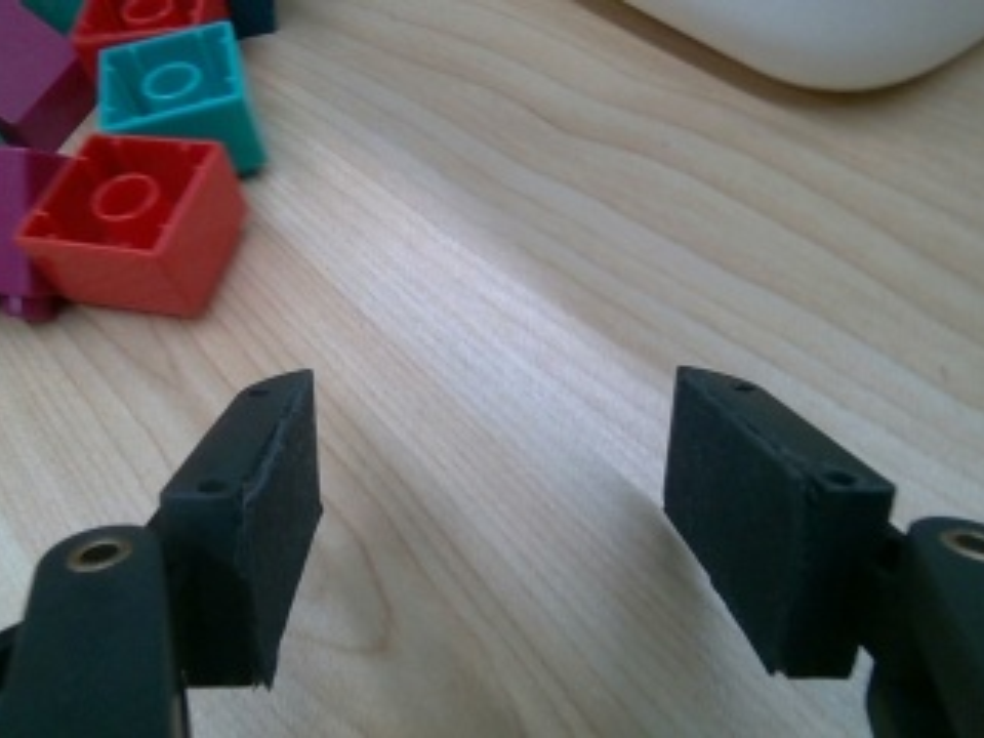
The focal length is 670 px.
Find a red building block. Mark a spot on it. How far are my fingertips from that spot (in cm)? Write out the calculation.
Where the fingertips would meet: at (491, 408), depth ≈ 11.2 cm
Red building block: at (130, 235), depth ≈ 13.3 cm
Forward = object depth - fingertip depth = 13.3 - 11.2 = 2.1 cm
Right of the fingertips ≈ -7.0 cm
Down from the fingertips ≈ -3.3 cm
Total distance = sqrt(forward^2 + right^2 + down^2) = sqrt(2.1^2 + (-7.0)^2 + (-3.3)^2) = 8.0 cm
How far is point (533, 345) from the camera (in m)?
0.132
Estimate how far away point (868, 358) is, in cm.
12.4
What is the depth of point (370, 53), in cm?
18.8
